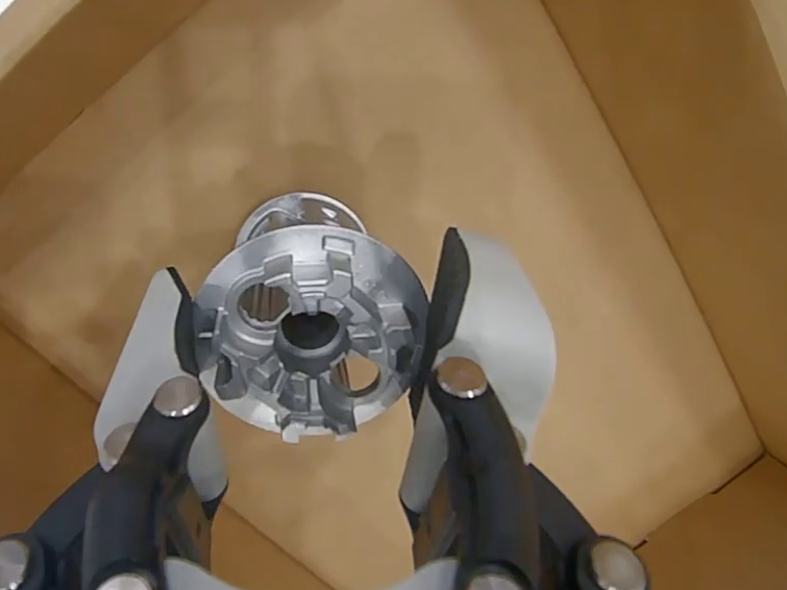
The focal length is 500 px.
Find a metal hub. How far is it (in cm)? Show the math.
Location: (310, 298)
Edge pixels: (248, 421), (371, 238)
Span in pixels = sqrt((371 - 248)^2 + (421 - 238)^2) = 220 px
Actual span: about 5.1 cm
Depth = focal length * actual span / span in pixels = 500 * 5.1 / 220 = 11.6 cm
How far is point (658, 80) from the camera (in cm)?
12.6
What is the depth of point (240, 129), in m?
0.157
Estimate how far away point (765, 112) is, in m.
0.104
